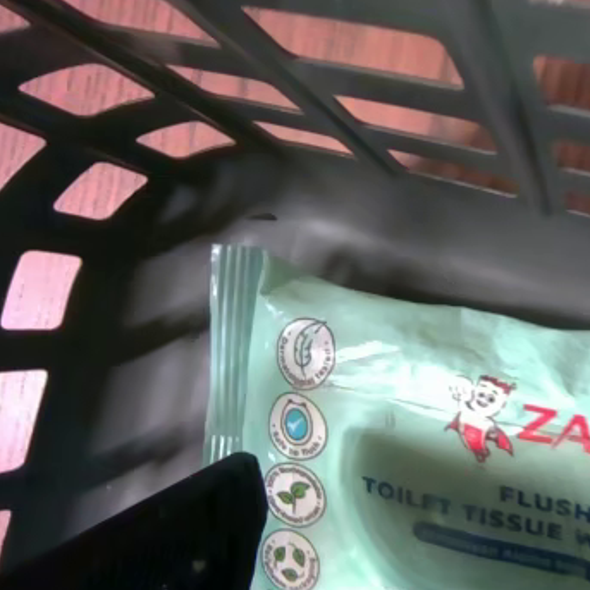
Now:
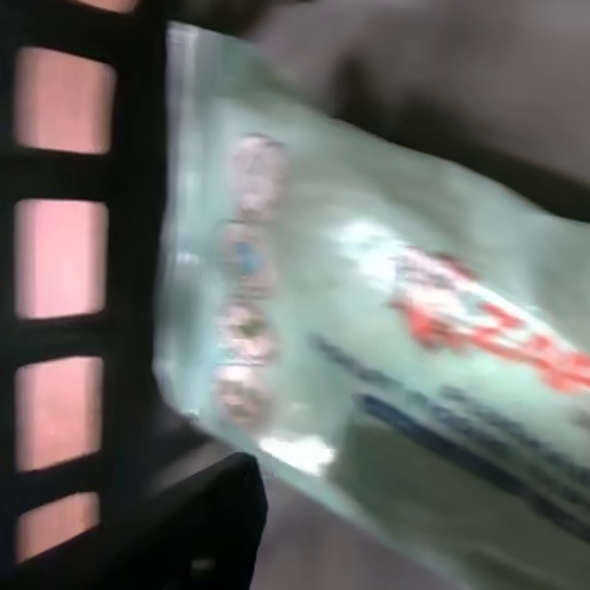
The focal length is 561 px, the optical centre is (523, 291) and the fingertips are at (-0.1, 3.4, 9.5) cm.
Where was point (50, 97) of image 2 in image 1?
[31, 290]
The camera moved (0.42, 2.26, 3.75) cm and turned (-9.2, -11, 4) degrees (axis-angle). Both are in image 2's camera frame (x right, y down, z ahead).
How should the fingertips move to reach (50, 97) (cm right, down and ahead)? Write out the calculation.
In image 1: (31, 290)
Lens distortion: small
Corrected for the turn = (31, 290) rotated by (9.2, 11, -4) degrees = (191, 232)
Parallax in x = 191 - 50 = 141 px
Pixels from centre = 191 - 523 = -332 px
Depth = (focal length * move right - pixels from centre * move ahead) / parallax = (561 * 0.42 - (-332) * 3.75) / 141 = (235.62 - (-1245)) / 141 = 1480.62 / 141 = 10.5 cm
Right of the camera: about -9.0 cm
Down from the camera: about -3.7 cm
From the fingertips = (right, down, depth) - fingertips = (-9.0, -3.7, 10.5) - (-0.1, 3.4, 9.5) = (-8.9, -7.1, 1.0) cm
Between the fingers? no
